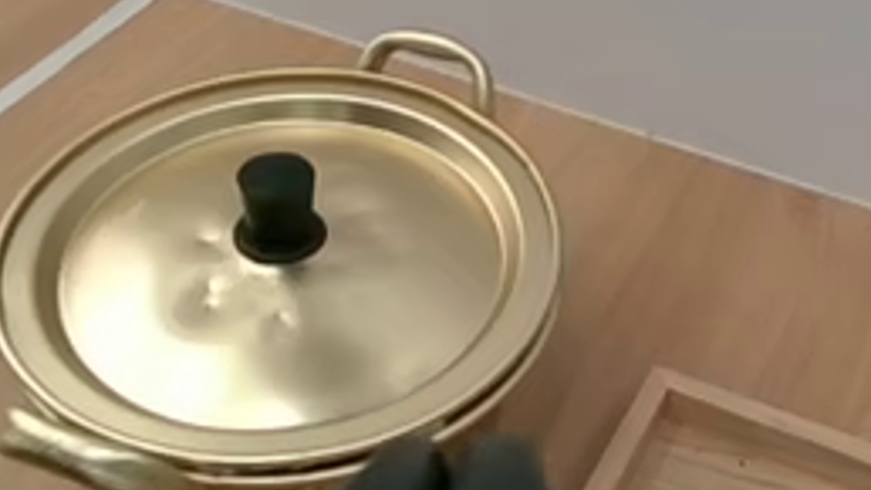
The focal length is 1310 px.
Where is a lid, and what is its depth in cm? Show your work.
Pixel: (271, 272)
Edges: (11, 358), (543, 181)
Size in pixels = √((543 - 11)² + (358 - 181)²) = 561 px
Real size ≈ 16.7 cm
Distance from the camera = focal length · real size / size in pixels = 1310 · 16.7 / 561 = 39.0 cm
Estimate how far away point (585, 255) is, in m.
0.519
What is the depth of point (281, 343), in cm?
36.8
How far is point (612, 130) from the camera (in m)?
0.585
